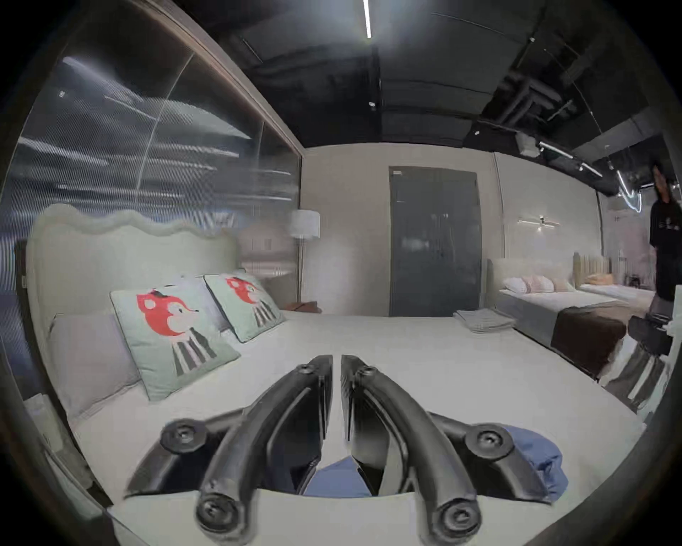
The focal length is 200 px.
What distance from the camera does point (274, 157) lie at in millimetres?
2123

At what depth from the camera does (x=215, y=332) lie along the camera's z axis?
66.0cm

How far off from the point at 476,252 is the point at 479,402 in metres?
2.815

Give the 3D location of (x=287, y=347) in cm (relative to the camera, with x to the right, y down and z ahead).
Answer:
(-24.2, 33.6, 85.0)

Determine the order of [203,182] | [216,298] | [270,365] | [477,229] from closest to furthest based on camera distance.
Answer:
[270,365]
[216,298]
[203,182]
[477,229]

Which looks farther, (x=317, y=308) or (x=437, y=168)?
(x=437, y=168)

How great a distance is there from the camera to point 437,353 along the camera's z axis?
2.468ft

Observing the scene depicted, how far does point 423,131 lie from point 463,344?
2.884 meters

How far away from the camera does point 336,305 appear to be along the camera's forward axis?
2988 millimetres

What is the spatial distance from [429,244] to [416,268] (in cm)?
41.4

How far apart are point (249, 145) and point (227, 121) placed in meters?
0.381

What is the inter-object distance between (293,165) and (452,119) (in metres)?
2.365

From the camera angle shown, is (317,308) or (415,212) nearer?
(317,308)

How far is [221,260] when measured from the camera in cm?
128.7

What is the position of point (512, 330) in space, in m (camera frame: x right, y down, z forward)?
(0.991, 0.336, 0.867)

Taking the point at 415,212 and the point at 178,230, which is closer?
the point at 178,230

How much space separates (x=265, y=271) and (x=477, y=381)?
2019mm

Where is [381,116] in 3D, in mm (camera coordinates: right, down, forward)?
(517, -2036, 2080)

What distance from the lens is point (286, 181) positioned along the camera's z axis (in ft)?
8.314

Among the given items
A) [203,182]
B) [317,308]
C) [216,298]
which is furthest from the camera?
[317,308]

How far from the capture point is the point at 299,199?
9.717 feet

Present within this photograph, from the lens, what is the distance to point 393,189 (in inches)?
108.31

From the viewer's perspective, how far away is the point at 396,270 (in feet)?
9.256
